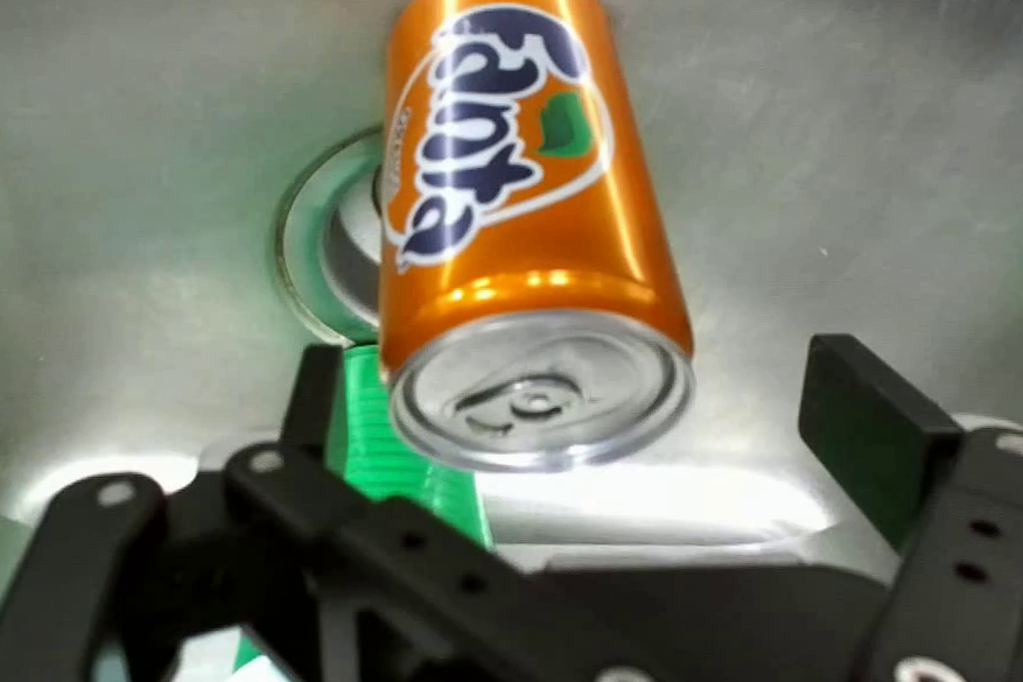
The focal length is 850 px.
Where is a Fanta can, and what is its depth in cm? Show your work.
Pixel: (523, 169)
Endpoints: (380, 235), (654, 195)
Span in pixels = √((654 − 380)² + (235 − 195)²) = 277 px
Physical span ≈ 5.2 cm
Distance = focal length × physical span / span in pixels = 850 × 5.2 / 277 = 16.0 cm
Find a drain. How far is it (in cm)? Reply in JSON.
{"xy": [330, 240], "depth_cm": 28.1}
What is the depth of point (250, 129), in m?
0.234
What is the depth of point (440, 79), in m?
0.174
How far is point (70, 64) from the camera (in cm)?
21.4
